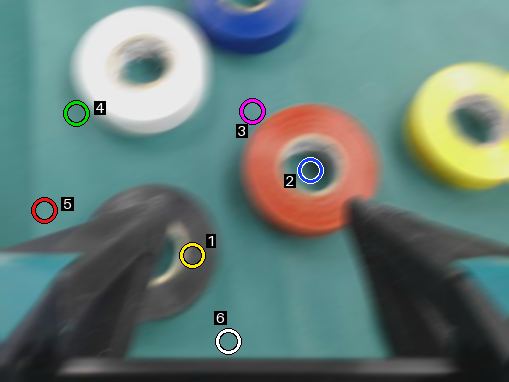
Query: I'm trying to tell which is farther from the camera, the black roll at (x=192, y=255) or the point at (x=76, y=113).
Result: Of the black roll at (x=192, y=255) and the point at (x=76, y=113), the one farther from the camera is the point at (x=76, y=113).
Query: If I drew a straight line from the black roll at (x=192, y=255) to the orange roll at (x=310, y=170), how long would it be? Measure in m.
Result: Measured in 3D, the distance from the black roll at (x=192, y=255) to the orange roll at (x=310, y=170) is 0.088 metres.
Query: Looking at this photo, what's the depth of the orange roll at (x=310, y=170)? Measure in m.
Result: The distance between the lens and the orange roll at (x=310, y=170) is 0.300 metres.
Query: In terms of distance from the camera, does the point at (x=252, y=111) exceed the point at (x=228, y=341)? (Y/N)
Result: Y
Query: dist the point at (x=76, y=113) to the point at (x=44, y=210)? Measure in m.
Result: As the crow flies, the point at (x=76, y=113) to the point at (x=44, y=210) is 0.062 metres.
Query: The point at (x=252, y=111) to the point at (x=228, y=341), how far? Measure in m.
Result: A straight line from the point at (x=252, y=111) to the point at (x=228, y=341) would be 0.135 metres long.
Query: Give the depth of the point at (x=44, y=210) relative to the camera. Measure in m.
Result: The z-distance from the camera to the point at (x=44, y=210) is 0.283 metres.
